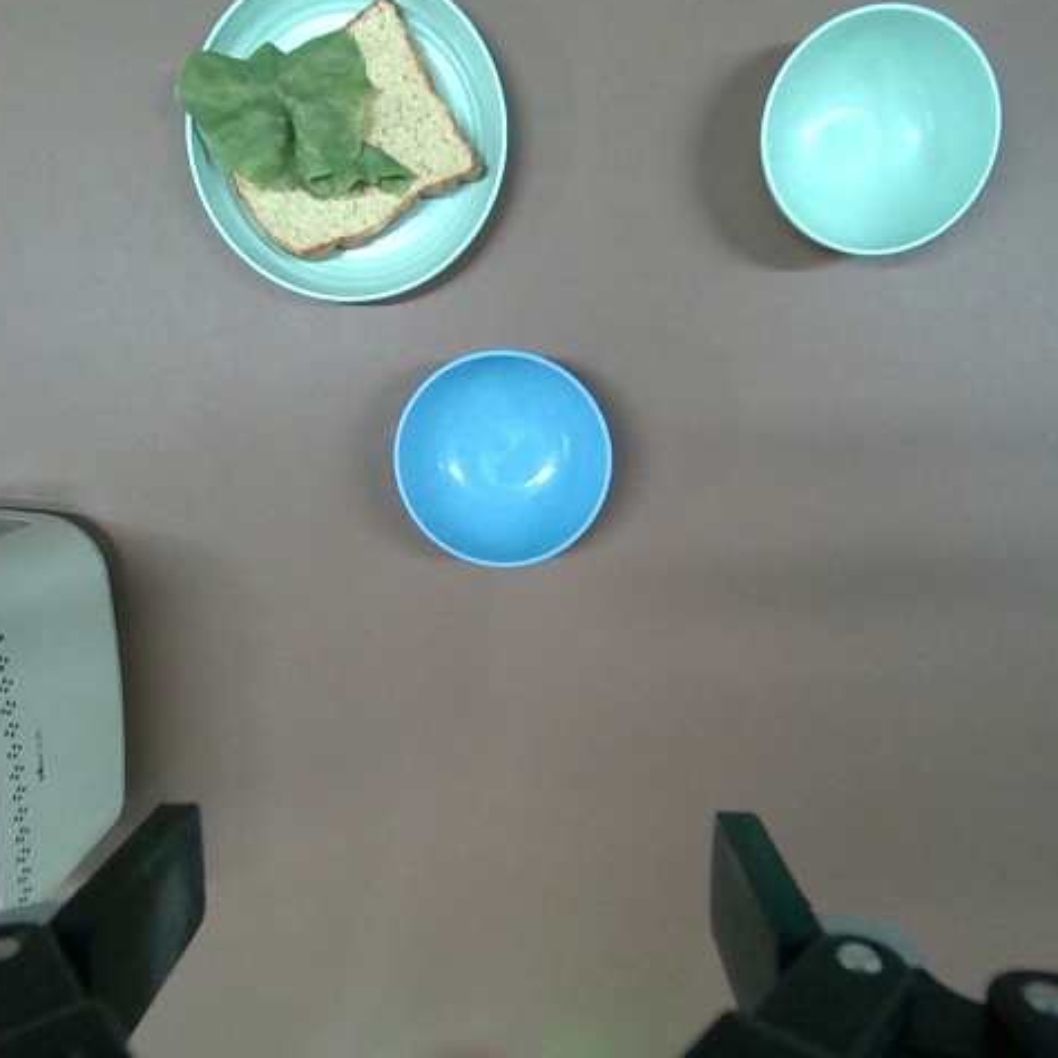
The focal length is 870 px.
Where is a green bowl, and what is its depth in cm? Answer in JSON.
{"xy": [880, 130], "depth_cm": 53.1}
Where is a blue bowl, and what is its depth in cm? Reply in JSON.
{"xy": [503, 438], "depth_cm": 58.0}
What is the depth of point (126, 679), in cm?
63.3
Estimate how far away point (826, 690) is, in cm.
61.1
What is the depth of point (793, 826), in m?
0.632
